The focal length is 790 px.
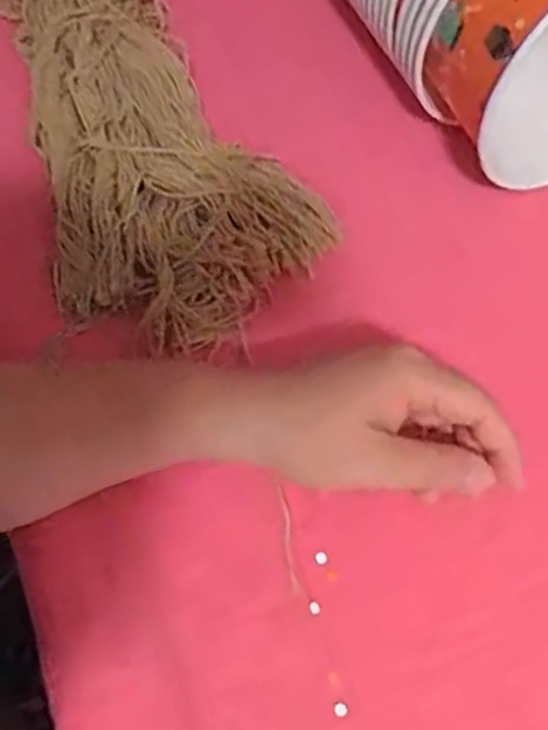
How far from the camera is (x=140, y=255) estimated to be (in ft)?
1.327

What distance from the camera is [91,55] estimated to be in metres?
0.459

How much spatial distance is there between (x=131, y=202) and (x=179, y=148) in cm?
4.6

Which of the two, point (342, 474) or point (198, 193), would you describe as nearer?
point (342, 474)

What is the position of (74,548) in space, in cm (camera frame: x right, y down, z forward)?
(-9.1, 8.3, 36.4)

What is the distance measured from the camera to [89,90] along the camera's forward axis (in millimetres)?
463

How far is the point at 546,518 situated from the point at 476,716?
0.334 ft

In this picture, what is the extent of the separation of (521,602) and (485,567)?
0.072 feet

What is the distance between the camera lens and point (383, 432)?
0.328m

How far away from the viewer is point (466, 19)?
40.2 cm

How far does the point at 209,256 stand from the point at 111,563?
0.507 ft

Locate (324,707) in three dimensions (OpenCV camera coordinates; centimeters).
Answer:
(2.1, 14.6, 34.8)

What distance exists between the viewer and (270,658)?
14.00 inches

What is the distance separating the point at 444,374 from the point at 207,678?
167 mm

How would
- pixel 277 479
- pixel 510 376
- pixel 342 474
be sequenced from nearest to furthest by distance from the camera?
pixel 342 474 → pixel 277 479 → pixel 510 376

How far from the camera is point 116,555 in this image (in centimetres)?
36.4

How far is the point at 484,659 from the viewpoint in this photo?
0.365 m

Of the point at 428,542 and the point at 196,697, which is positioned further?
the point at 428,542

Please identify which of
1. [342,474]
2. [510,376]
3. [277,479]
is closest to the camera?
[342,474]

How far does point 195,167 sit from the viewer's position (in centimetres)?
42.5

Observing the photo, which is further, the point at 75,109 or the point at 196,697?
the point at 75,109

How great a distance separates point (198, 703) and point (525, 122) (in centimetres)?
39.6

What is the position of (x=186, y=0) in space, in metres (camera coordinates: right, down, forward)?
(-0.074, -0.307, 0.641)
